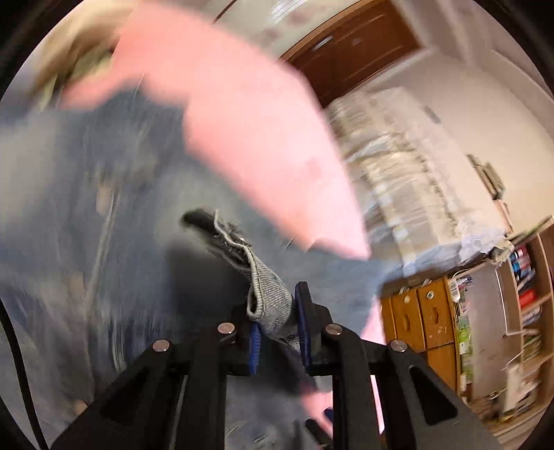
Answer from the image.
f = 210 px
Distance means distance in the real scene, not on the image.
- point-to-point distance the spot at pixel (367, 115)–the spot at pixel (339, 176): 1126 mm
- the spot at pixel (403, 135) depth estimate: 1068 mm
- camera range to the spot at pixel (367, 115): 1264 mm
